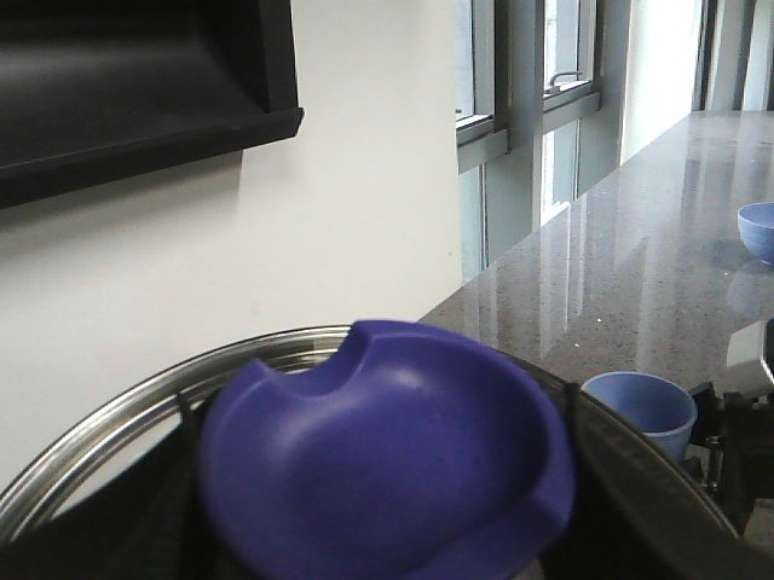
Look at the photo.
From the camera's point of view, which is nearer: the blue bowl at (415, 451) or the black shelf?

The blue bowl

